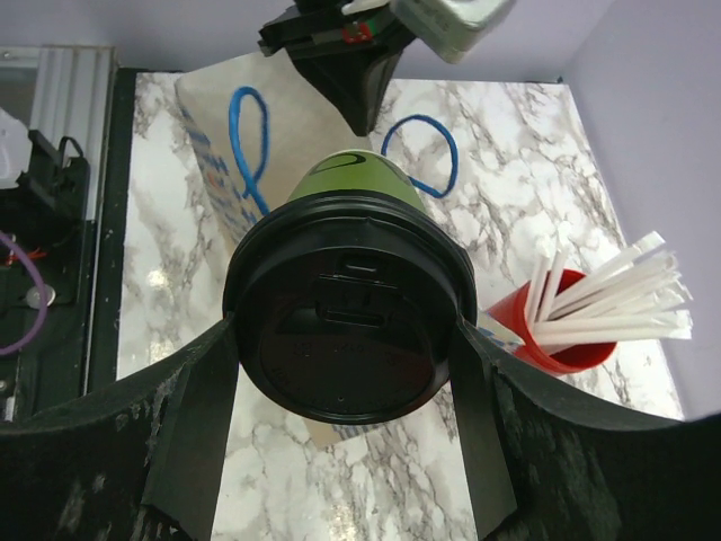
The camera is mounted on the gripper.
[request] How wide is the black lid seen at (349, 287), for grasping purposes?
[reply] Just about 7.5 cm.
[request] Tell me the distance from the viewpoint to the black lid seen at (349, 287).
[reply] Approximately 13.0 cm.
